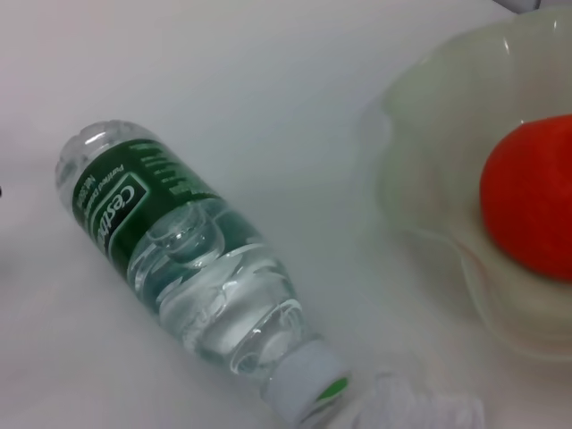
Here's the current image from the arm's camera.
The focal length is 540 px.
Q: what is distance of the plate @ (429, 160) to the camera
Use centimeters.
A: 27.5
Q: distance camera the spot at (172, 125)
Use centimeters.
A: 35.2
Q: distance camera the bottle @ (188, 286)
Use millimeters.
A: 217
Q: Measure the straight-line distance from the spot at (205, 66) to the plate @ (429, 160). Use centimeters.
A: 19.0
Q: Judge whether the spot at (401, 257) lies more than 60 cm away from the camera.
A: no
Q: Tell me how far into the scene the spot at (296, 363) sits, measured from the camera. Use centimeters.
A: 20.2
